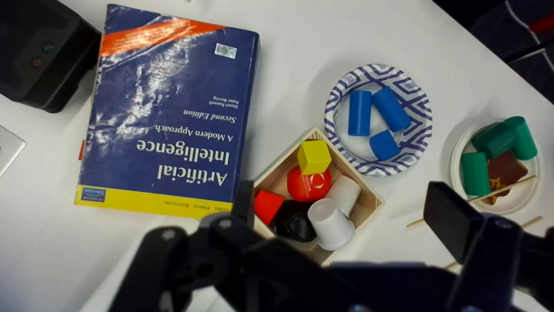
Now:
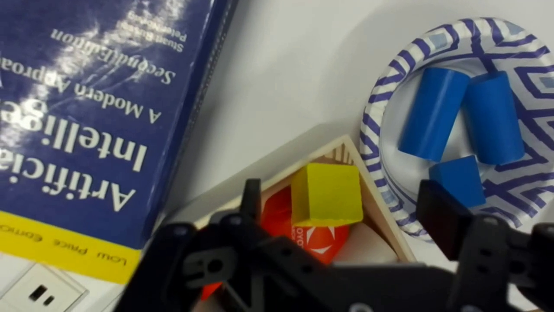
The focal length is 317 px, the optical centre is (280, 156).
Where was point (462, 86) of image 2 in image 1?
[368, 97]
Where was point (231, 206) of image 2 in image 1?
[270, 171]
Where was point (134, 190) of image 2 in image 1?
[226, 173]
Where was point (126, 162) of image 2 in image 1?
[221, 161]
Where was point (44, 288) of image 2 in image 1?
hidden
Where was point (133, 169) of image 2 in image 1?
[225, 164]
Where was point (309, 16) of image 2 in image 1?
[288, 80]
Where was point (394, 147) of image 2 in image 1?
[347, 134]
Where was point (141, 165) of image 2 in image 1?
[228, 161]
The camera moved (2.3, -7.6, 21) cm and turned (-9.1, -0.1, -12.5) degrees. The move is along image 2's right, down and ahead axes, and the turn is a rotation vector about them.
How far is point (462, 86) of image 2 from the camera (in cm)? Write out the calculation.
In image 1: (368, 97)
Lens distortion: small
Without the rotation = (368, 97) rotated by (9.1, 0.1, 12.5) degrees = (389, 65)
Disparity in x = 389 - 462 = -73 px
Pixels from centre = 389 - 280 = 109 px
Depth = (focal length · move right - pixels from centre · move ahead) / disparity = (317 · 2.3 - 109 · 21) / (-73) = (729.1 - 2289) / (-73) = -1559.9 / (-73) = 21.4 cm
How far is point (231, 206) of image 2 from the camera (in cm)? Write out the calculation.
In image 1: (270, 171)
Lens distortion: small
Without the rotation = (270, 171) rotated by (9.1, 0.1, 12.5) degrees = (273, 118)
Disparity in y = 118 - 206 = -88 px
Pixels from centre = 118 - 156 = -38 px
Depth = (focal length · move down - pixels from centre · move ahead) / disparity = (317 · (-7.6) - (-38) · 21) / (-88) = (-2409.2 - (-798)) / (-88) = -1611.2 / (-88) = 18.3 cm
